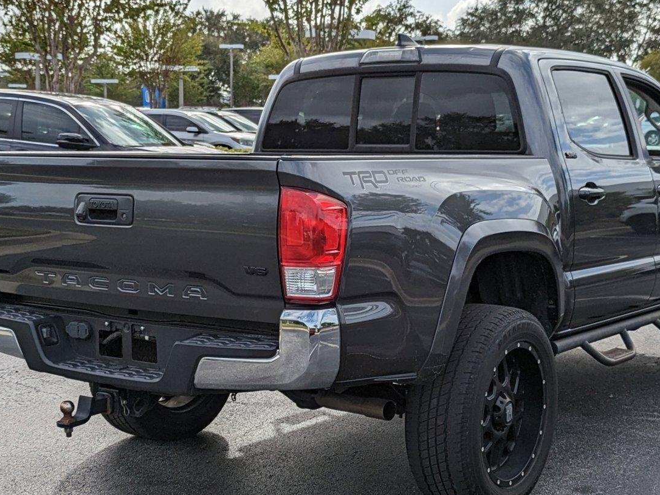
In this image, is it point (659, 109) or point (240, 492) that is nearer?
point (240, 492)

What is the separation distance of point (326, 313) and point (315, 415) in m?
2.27

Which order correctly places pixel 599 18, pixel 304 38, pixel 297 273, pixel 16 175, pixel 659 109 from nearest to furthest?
pixel 297 273 < pixel 16 175 < pixel 659 109 < pixel 304 38 < pixel 599 18

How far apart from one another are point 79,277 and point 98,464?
1.22 metres

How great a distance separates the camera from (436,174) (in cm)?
370

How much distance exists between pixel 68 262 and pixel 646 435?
3108 mm

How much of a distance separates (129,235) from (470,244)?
1.30m

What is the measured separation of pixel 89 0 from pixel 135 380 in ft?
79.8

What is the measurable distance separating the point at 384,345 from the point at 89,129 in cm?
845

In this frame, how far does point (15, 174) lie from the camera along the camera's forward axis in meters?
3.92

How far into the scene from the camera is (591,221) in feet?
15.3

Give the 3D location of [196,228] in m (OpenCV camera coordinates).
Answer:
(-0.47, -0.07, 3.42)

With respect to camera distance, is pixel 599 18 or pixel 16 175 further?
pixel 599 18

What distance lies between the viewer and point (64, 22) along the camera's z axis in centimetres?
2625

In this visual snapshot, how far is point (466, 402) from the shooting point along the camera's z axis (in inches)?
144

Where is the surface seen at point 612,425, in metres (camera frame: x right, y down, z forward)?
(1.54, 0.97, 5.24)

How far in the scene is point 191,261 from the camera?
3464 mm

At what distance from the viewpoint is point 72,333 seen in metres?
3.78

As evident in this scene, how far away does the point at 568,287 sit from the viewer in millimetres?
4482

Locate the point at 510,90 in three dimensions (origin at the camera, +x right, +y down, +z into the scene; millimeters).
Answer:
(854, -743, 4567)

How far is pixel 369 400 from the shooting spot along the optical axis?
376 centimetres

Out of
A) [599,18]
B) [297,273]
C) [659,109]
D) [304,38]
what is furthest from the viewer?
[599,18]

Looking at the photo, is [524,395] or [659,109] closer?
[524,395]
